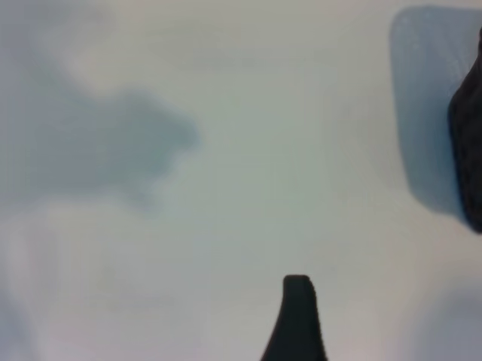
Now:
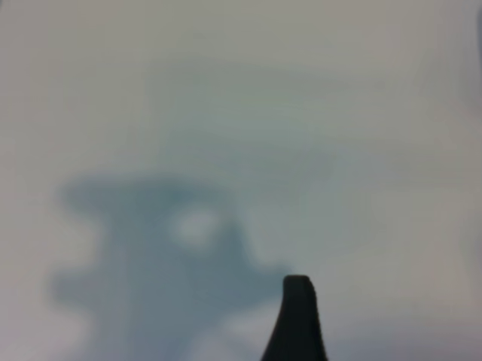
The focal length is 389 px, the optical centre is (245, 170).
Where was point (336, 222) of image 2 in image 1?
out of view
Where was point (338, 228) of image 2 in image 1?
out of view
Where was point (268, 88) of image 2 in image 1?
[171, 219]
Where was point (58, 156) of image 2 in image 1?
out of view
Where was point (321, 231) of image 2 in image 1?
out of view
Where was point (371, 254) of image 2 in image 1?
out of view
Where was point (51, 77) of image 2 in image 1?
out of view
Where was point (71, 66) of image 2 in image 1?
out of view
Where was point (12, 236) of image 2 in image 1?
out of view
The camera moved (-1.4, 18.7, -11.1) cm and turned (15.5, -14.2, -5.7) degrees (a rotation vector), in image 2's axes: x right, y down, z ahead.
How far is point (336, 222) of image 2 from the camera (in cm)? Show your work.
Same point in image 1: out of view, so can't triangulate
Estimated depth: about 34.8 cm
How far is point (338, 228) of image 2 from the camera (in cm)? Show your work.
Same point in image 1: out of view, so can't triangulate
Estimated depth: about 34.7 cm
